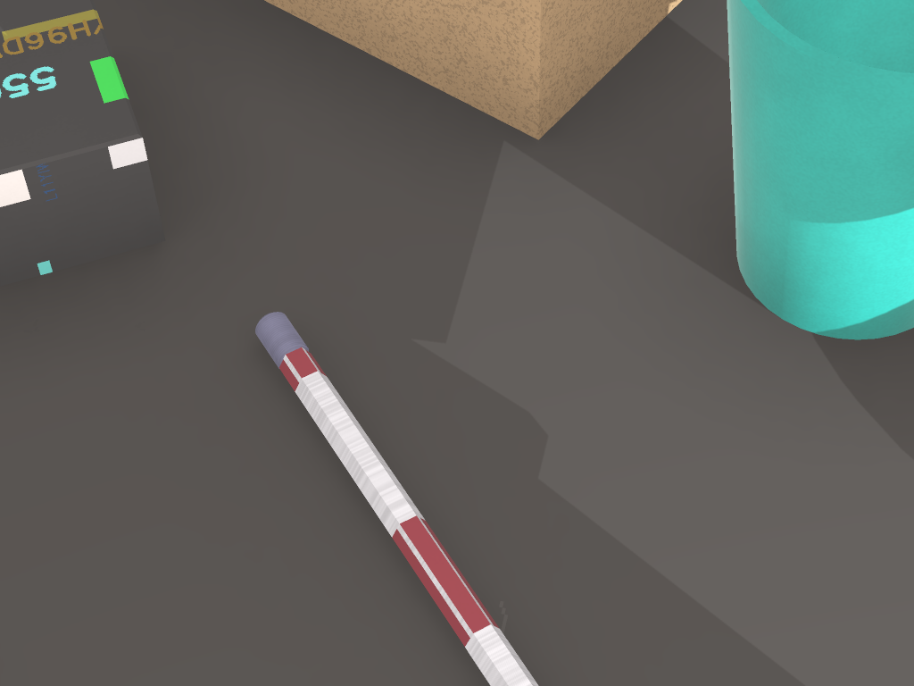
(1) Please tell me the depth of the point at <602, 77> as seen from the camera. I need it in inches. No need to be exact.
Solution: 19 inches.
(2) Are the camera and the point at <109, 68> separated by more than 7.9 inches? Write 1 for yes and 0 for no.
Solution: 1
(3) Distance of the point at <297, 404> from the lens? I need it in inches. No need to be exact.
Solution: 16 inches.
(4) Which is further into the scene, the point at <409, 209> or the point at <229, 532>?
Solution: The point at <409, 209>.
